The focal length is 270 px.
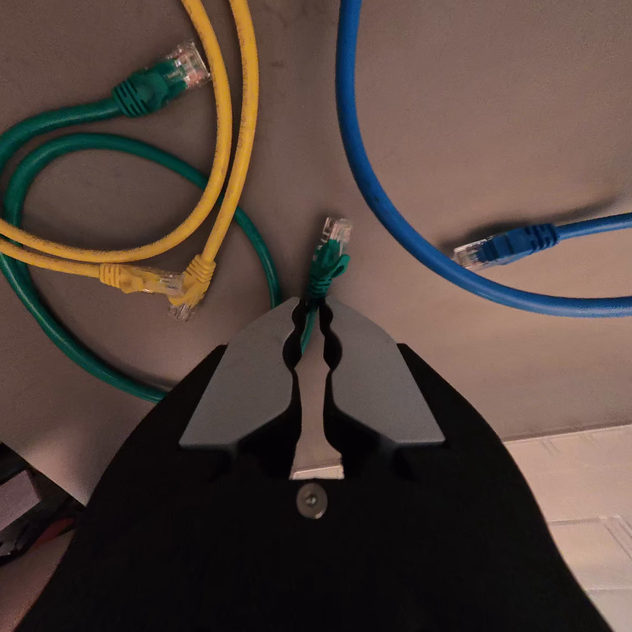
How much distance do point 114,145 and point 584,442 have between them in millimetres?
300

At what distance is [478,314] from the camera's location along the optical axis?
0.142 meters

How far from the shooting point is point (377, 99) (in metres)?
0.104

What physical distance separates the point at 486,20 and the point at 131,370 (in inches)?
9.72

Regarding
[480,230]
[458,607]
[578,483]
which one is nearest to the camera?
[458,607]

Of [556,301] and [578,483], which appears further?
[578,483]

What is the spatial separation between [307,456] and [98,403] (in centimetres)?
16.2

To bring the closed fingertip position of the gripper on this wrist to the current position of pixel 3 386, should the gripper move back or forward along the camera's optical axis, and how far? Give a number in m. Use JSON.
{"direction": "forward", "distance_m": 0.052}

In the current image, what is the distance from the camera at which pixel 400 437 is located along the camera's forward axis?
65 mm

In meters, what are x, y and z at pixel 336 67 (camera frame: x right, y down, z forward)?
(0.007, -0.079, 0.084)

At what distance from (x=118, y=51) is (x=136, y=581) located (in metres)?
0.165

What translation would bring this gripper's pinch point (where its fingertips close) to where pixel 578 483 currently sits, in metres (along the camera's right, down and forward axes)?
(0.146, 0.099, 0.001)

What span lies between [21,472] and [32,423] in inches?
57.34

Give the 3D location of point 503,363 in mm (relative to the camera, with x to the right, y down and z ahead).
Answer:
(109, 28, 154)

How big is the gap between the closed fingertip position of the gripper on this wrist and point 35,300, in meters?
0.160

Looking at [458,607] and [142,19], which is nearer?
[458,607]

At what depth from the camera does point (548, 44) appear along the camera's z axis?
93 mm

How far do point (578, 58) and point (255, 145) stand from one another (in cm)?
12.2

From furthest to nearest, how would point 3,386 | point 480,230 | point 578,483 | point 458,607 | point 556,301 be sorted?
point 3,386
point 578,483
point 480,230
point 556,301
point 458,607

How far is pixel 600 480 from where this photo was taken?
145 millimetres

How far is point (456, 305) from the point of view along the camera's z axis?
141 millimetres

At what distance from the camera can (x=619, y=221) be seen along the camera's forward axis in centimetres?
10.8

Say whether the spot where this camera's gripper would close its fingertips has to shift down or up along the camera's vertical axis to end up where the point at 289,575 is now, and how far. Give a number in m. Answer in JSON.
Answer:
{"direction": "down", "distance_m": 0.047}

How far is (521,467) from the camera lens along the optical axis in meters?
0.163

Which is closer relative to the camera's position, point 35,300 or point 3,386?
point 35,300

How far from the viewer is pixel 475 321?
0.473ft

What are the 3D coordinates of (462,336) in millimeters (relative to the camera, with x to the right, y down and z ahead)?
(82, 11, 149)
